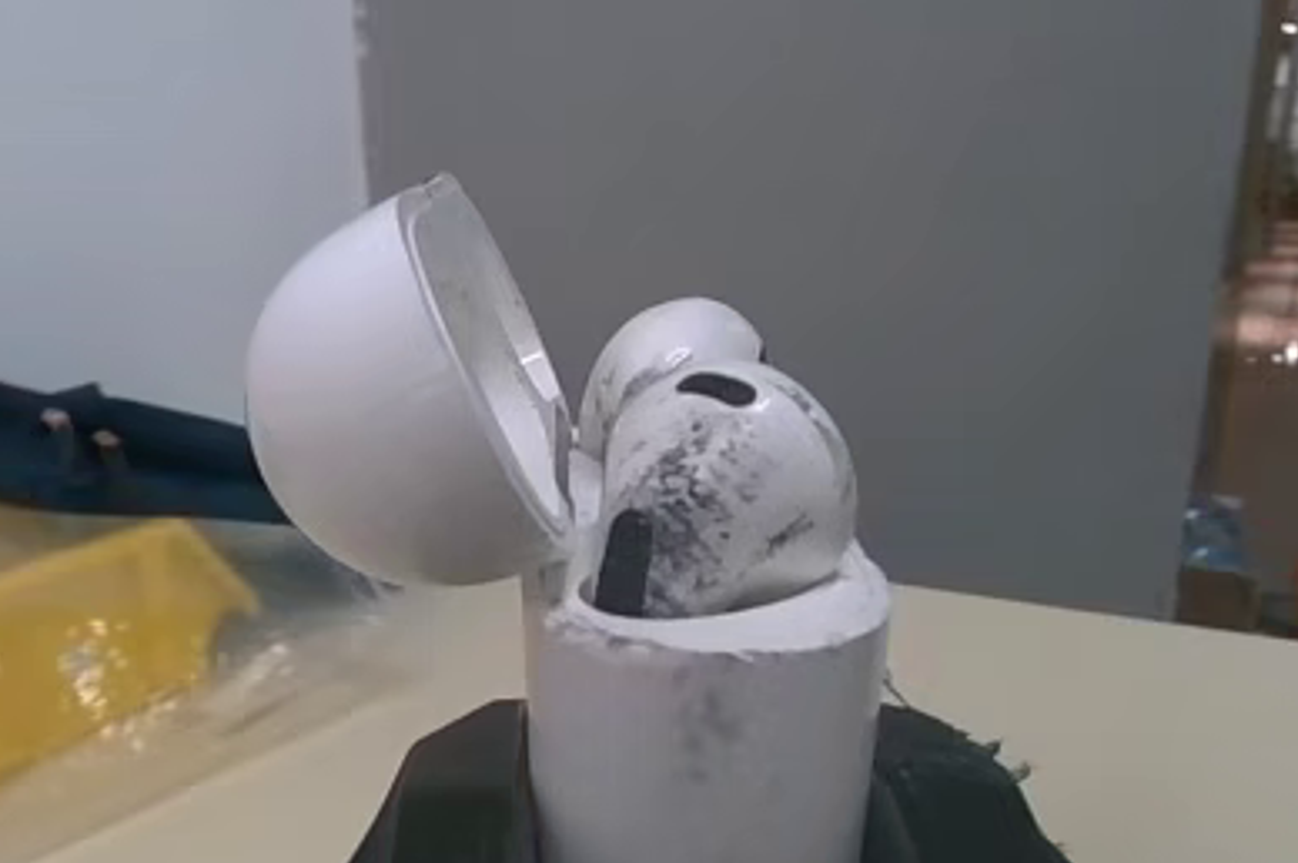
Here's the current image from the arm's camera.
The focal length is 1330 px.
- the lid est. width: 1.8 cm
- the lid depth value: 6.9 cm
